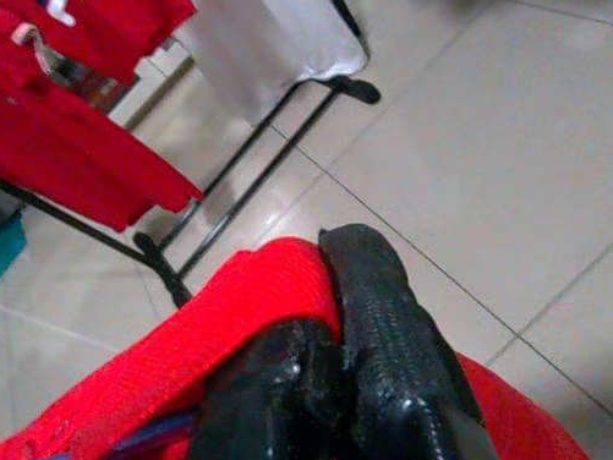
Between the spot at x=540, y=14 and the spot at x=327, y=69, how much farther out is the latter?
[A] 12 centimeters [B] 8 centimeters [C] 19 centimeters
[C] 19 centimeters
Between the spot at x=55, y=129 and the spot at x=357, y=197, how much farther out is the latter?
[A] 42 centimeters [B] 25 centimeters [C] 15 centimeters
[C] 15 centimeters
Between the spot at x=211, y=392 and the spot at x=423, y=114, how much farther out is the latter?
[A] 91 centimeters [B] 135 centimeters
[A] 91 centimeters
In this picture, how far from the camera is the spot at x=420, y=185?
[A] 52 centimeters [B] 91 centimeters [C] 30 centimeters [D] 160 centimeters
[B] 91 centimeters
